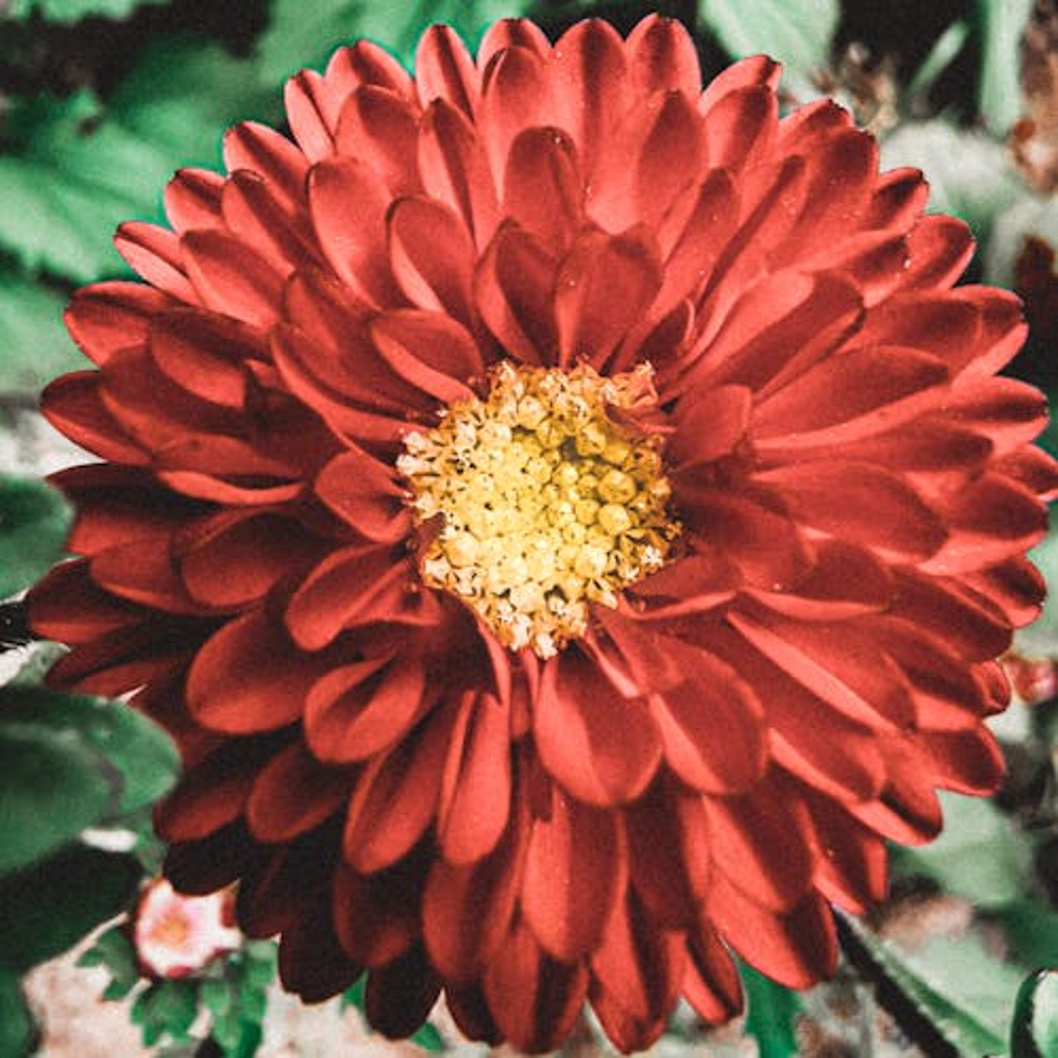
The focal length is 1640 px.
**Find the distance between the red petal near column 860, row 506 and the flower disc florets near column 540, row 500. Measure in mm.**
approximately 26 mm

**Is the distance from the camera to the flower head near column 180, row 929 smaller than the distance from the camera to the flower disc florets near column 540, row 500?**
no

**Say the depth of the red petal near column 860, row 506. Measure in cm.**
approximately 10.5 cm

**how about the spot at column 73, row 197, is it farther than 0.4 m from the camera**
no

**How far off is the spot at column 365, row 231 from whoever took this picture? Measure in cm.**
approximately 10.6 cm

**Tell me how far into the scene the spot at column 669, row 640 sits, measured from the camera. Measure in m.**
approximately 0.108 m

